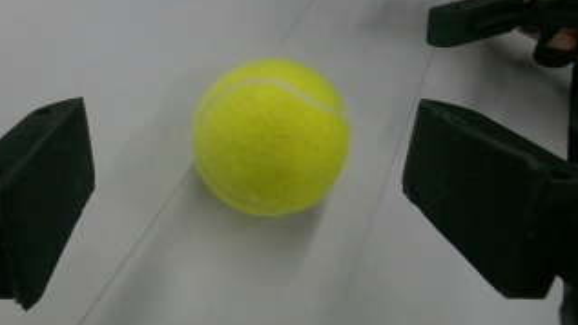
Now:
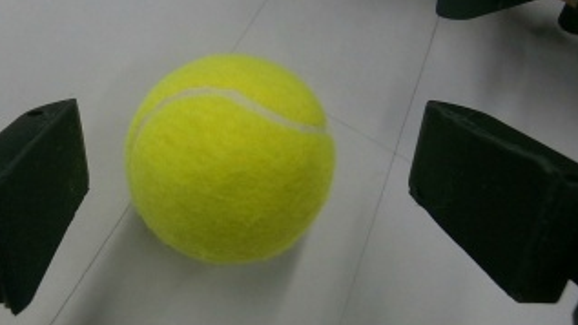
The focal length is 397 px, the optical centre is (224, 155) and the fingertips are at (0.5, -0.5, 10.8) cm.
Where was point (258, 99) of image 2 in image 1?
[296, 86]
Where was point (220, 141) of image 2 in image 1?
[270, 112]
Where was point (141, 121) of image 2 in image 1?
[208, 103]
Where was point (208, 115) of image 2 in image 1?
[262, 95]
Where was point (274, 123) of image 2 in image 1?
[308, 103]
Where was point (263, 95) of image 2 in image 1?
[300, 84]
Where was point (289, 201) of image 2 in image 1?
[317, 159]
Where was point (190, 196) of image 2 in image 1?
[247, 150]
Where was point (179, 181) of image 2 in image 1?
[240, 140]
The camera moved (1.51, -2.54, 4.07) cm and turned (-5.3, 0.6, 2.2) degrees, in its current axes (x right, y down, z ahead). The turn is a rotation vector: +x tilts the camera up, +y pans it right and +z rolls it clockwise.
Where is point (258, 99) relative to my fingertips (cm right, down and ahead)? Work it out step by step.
In image 1: (296, 86)
Lens distortion: small
Corrected for the turn = (296, 86) rotated by (5.3, -0.6, -2.2) degrees = (290, 45)
Parallax in y = 45 - 99 = -54 px
Pixels from centre = 45 - 155 = -110 px
Depth = (focal length · move down - pixels from centre · move ahead) / parallax = (397 · (-2.54) - (-110) · 4.07) / (-54) = (-1008.38 - (-447.7)) / (-54) = -560.68 / (-54) = 10.4 cm
Right of the camera = (x - centre x) · depth / focal length = (258 - 224) · 10.4 / 397 = 0.9 cm
Down from the camera = (y - centre y) · depth / focal length = (99 - 155) · 10.4 / 397 = -1.5 cm
Offset = (right, down, depth) - fingertips = (0.9, -1.5, 10.4) - (0.5, -0.5, 10.8) = (0.4, -1.0, -0.4) cm
Between the fingers? maybe
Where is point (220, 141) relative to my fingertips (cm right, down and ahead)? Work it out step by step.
In image 1: (270, 112)
Lens distortion: small
Corrected for the turn = (270, 112) rotated by (5.3, -0.6, -2.2) degrees = (264, 73)
Parallax in y = 73 - 141 = -68 px
Pixels from centre = 73 - 155 = -82 px
Depth = (focal length · move down - pixels from centre · move ahead) / parallax = (397 · (-2.54) - (-82) · 4.07) / (-68) = (-1008.38 - (-333.74)) / (-68) = -674.64 / (-68) = 9.9 cm
Right of the camera = (x - centre x) · depth / focal length = (220 - 224) · 9.9 / 397 = -0.1 cm
Down from the camera = (y - centre y) · depth / focal length = (141 - 155) · 9.9 / 397 = -0.3 cm
Offset = (right, down, depth) - fingertips = (-0.1, -0.3, 9.9) - (0.5, -0.5, 10.8) = (-0.6, 0.2, -0.9) cm
Between the fingers? yes
